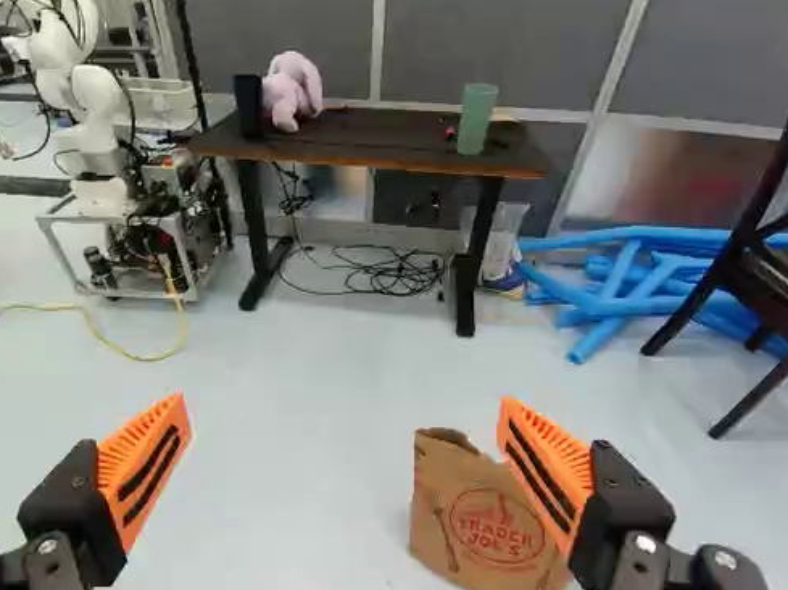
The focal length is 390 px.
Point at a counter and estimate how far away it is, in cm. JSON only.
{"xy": [379, 136], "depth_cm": 126.2}
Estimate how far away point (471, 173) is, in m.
1.072
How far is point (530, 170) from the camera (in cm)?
105.5
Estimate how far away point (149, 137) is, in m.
1.373
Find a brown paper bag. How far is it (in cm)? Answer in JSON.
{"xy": [461, 523], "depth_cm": 78.6}
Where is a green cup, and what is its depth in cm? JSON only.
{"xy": [477, 120], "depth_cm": 103.8}
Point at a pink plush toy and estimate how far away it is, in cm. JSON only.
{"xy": [294, 92], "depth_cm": 124.7}
